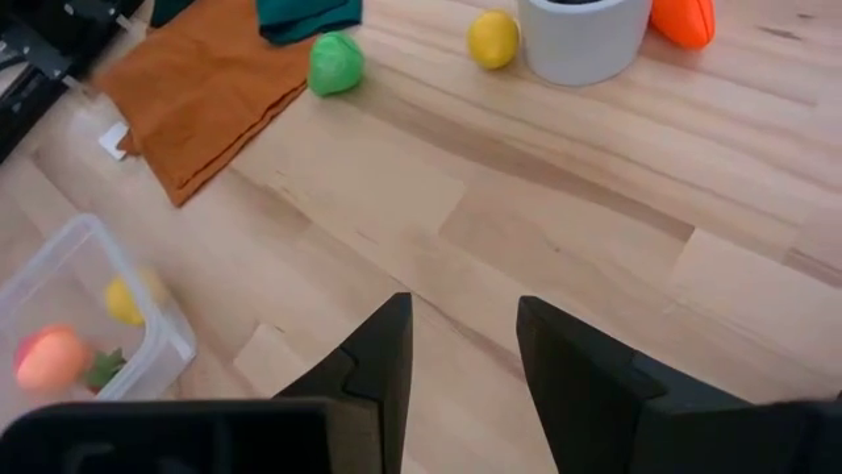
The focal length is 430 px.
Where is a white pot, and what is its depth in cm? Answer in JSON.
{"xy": [583, 38], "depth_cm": 30.0}
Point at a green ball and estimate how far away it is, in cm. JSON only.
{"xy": [337, 61], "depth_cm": 38.4}
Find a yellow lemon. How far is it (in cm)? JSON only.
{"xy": [492, 33], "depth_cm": 34.2}
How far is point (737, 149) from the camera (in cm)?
29.2
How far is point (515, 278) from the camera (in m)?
0.305
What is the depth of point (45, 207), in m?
0.496
